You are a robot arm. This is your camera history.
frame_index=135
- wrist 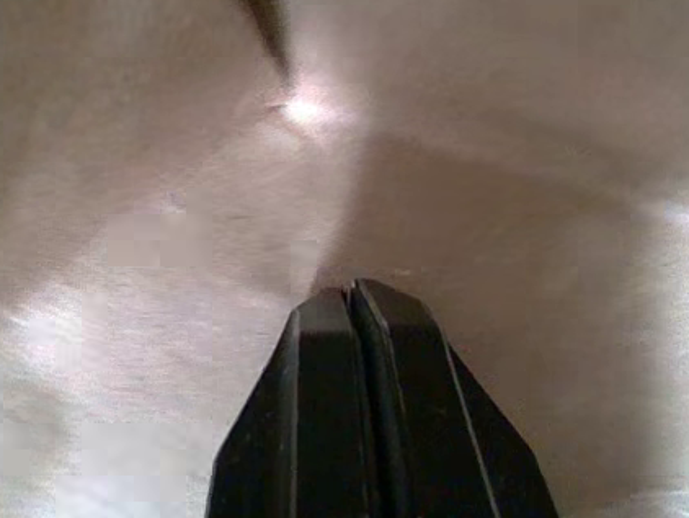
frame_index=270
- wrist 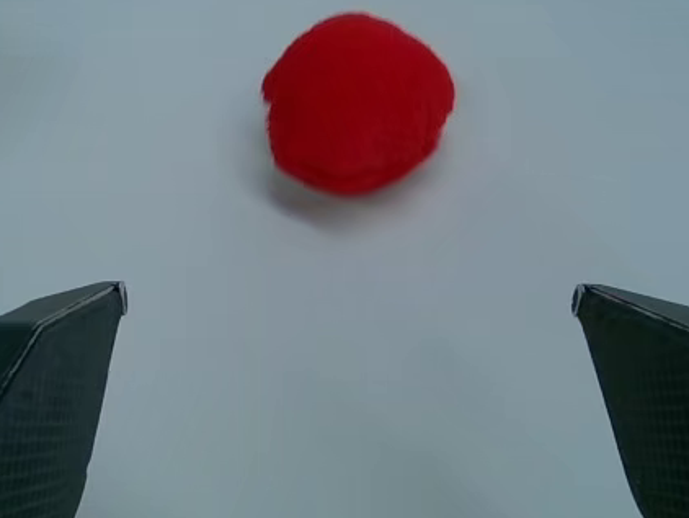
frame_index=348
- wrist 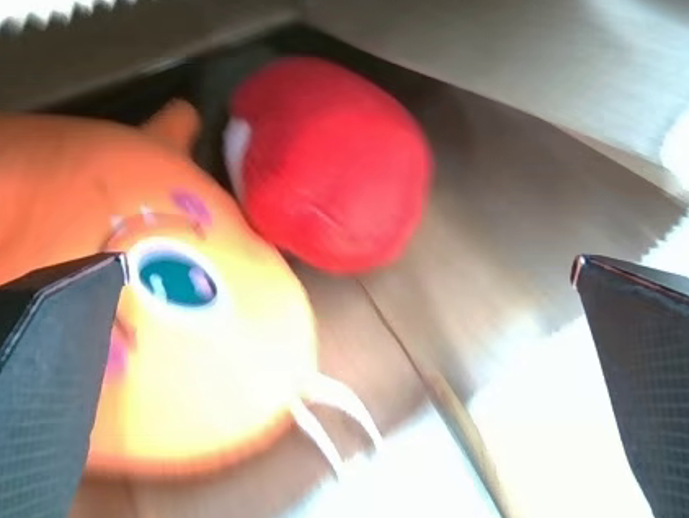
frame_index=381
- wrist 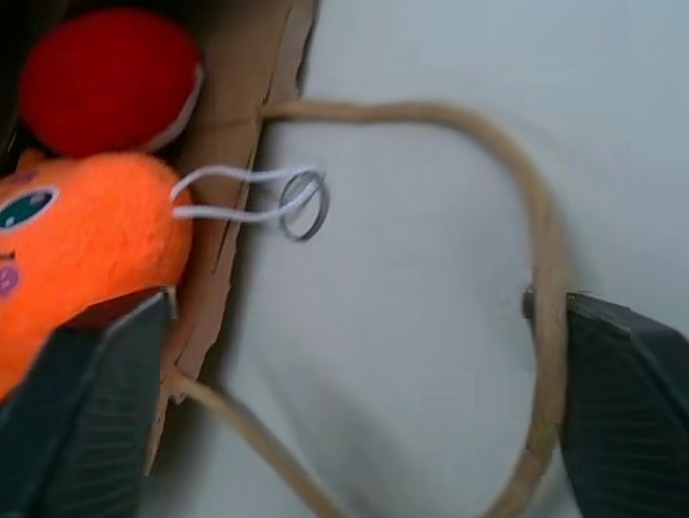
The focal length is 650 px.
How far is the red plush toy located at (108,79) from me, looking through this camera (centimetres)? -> 17.8
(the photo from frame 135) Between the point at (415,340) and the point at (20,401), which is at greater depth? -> point at (20,401)
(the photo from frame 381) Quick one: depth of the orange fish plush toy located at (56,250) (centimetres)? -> 15.7
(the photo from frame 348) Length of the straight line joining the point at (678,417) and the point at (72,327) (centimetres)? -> 7.5
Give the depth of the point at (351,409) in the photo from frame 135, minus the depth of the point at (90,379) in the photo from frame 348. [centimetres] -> -2.2
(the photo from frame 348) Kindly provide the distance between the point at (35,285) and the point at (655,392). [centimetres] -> 8.0
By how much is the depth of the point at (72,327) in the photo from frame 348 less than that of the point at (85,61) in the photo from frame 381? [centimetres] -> 9.9
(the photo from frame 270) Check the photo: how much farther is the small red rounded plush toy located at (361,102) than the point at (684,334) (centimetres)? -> 12.1
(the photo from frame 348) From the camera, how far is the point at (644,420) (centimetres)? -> 8.8
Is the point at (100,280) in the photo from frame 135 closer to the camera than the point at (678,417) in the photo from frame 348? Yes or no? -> no
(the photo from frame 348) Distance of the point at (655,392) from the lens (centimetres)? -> 8.4
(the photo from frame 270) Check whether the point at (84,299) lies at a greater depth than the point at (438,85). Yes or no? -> no
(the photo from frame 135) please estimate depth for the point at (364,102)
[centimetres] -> 9.7
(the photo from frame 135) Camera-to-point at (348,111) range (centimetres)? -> 9.9
